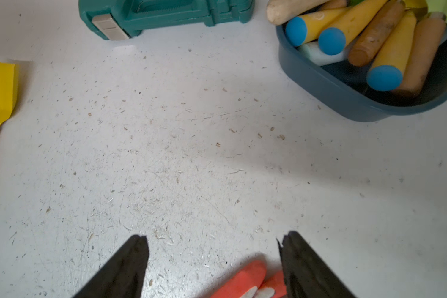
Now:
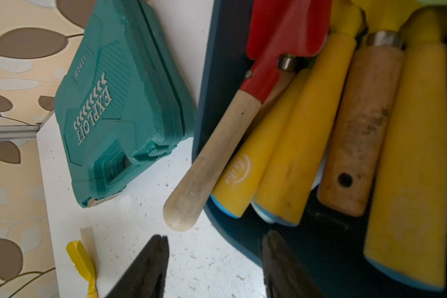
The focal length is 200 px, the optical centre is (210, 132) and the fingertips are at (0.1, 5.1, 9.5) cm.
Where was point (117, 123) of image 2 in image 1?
out of view
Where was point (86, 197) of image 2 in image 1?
[103, 8]
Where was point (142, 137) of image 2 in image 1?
out of view
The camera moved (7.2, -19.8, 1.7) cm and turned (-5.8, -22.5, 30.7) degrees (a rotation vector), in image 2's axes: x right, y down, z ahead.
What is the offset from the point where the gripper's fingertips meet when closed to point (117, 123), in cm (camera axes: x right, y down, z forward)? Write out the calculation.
Same point in image 1: out of view, so can't triangulate
Depth by eye ≈ 21.7 cm
Right of the camera = (x − centre x) × depth / focal length = (117 − 210) × 21.7 / 200 = -10.1 cm
Down from the camera = (y − centre y) × depth / focal length = (123 − 132) × 21.7 / 200 = -1.0 cm
From the fingertips = (right, down, depth) − fingertips = (-10.1, -1.0, 21.7) − (0.1, 5.1, 9.5) = (-10.2, -6.1, 12.2) cm
Between the fingers? no
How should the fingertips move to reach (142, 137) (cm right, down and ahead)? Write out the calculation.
Same point in image 1: out of view, so can't triangulate
Depth by eye ≈ 19.3 cm
Right of the camera = (x − centre x) × depth / focal length = (142 − 210) × 19.3 / 200 = -6.6 cm
Down from the camera = (y − centre y) × depth / focal length = (137 − 132) × 19.3 / 200 = 0.5 cm
From the fingertips = (right, down, depth) − fingertips = (-6.6, 0.5, 19.3) − (0.1, 5.1, 9.5) = (-6.7, -4.6, 9.8) cm
Between the fingers? no
